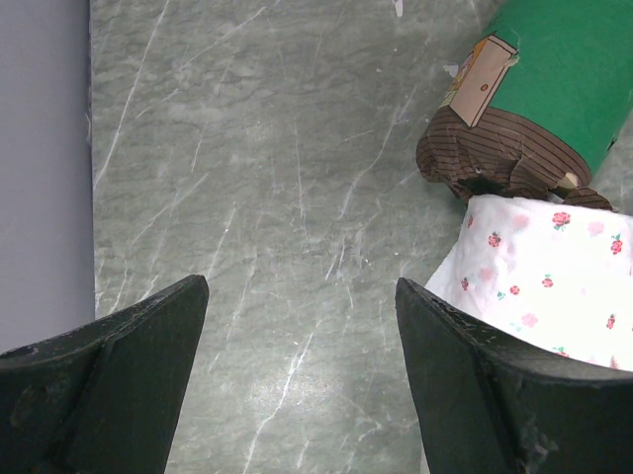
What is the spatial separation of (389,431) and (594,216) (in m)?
0.24

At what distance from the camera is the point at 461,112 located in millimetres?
254

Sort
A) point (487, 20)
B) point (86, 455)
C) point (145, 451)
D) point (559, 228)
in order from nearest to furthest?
1. point (86, 455)
2. point (145, 451)
3. point (559, 228)
4. point (487, 20)

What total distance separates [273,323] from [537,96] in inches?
10.34

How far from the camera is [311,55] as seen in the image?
13.37 inches

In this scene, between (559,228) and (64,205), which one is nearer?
(559,228)

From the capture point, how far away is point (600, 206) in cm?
23.5

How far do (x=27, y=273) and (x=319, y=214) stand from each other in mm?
241

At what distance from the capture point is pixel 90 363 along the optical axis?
75mm

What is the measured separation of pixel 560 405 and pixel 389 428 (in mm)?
331

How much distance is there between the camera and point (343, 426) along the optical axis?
13.60 inches

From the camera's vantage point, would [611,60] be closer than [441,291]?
Yes

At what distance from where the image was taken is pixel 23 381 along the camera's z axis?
0.190ft

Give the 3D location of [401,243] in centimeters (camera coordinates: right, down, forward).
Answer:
(7.5, 0.3, 33.9)

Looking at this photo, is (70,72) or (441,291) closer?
(441,291)

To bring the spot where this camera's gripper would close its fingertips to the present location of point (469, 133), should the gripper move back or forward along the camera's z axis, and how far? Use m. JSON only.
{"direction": "forward", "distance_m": 0.100}

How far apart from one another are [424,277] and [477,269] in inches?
3.00

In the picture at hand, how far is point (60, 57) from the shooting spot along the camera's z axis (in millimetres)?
336

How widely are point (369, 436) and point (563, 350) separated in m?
0.19

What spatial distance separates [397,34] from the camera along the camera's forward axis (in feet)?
1.10

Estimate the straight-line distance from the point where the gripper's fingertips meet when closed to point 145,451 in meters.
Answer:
0.08

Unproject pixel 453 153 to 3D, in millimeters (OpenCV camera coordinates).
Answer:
(94, -58, 262)

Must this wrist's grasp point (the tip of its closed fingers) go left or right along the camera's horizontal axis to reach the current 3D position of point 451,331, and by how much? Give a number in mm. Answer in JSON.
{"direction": "right", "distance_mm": 30}

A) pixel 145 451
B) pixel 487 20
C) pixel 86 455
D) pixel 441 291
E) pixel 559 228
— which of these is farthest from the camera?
pixel 487 20

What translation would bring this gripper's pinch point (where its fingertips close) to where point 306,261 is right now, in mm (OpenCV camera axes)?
(-10, 0, 194)

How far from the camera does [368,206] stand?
1.116 feet

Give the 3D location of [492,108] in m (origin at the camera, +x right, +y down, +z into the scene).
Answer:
(0.111, -0.083, 0.242)
